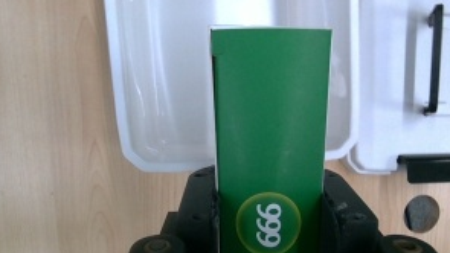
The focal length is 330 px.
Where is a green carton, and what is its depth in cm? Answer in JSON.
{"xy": [270, 60], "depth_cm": 7.9}
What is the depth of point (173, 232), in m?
0.080
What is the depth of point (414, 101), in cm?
36.2
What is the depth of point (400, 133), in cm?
36.5
